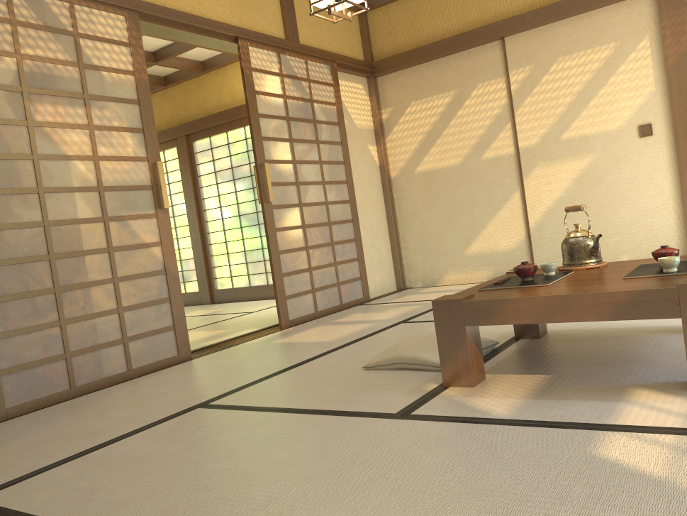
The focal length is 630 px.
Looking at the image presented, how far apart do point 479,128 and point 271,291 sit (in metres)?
3.18

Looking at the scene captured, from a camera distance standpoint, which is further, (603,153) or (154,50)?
(154,50)

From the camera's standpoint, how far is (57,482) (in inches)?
79.9

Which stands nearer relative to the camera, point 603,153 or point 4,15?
point 4,15

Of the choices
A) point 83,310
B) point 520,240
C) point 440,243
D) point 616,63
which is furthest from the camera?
point 440,243

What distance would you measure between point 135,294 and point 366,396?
188 centimetres

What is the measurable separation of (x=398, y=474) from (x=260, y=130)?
12.0 ft

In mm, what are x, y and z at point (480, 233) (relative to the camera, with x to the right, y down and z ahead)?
(1334, -242, 6145)

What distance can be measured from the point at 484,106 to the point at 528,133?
1.68 ft

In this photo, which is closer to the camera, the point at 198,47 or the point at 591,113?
the point at 591,113

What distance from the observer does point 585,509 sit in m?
1.36

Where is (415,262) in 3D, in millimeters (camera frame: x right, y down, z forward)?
(755, 45, 6574)

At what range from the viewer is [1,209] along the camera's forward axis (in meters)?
3.18

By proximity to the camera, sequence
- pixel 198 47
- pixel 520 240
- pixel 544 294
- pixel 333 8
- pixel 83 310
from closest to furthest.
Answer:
pixel 544 294 < pixel 333 8 < pixel 83 310 < pixel 520 240 < pixel 198 47

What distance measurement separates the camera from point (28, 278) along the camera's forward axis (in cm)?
327

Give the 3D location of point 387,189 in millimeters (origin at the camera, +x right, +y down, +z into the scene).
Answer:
(457, -708, 6544)

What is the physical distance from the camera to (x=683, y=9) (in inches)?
194

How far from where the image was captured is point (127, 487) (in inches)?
74.5

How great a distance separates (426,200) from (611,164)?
179cm

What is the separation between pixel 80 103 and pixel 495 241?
3.93 meters

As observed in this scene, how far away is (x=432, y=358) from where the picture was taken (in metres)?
2.81

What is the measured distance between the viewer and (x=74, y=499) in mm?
1854

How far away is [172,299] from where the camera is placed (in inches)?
158
